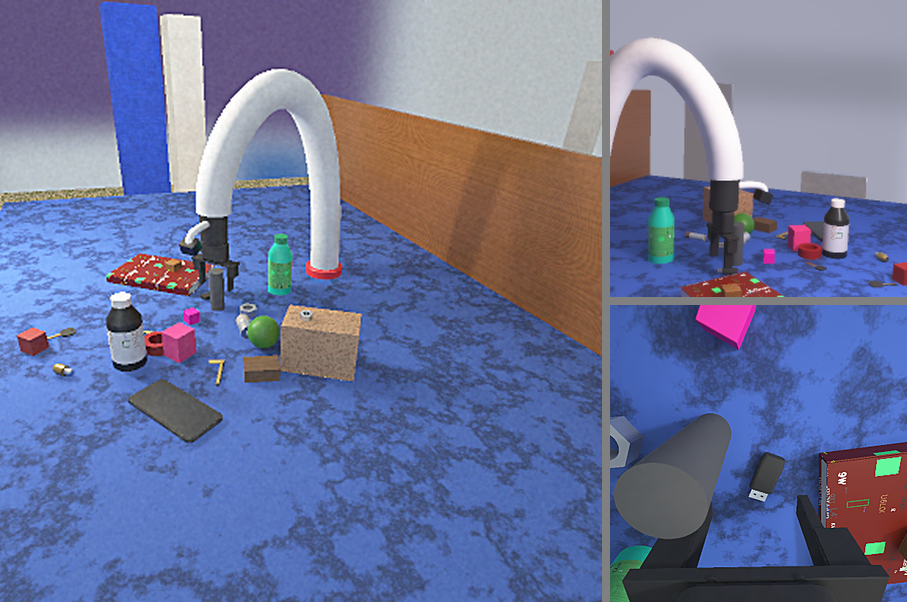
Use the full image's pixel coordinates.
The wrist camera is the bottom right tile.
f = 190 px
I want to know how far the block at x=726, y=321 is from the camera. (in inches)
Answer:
3.6
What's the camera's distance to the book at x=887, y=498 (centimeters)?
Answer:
14.4
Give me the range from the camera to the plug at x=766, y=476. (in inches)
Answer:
5.6
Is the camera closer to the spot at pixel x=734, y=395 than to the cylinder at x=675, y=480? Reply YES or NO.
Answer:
NO
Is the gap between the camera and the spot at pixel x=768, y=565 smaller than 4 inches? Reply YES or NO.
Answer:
NO
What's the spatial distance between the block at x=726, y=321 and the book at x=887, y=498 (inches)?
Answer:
6.4
